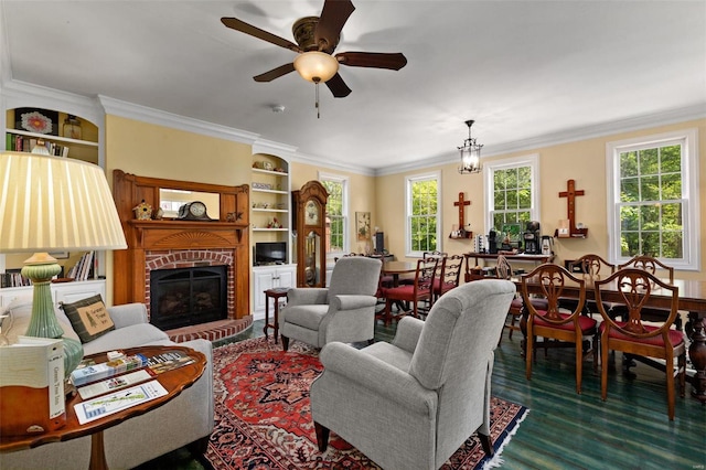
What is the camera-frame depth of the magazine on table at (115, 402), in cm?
112.4
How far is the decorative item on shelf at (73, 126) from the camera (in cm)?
375.6
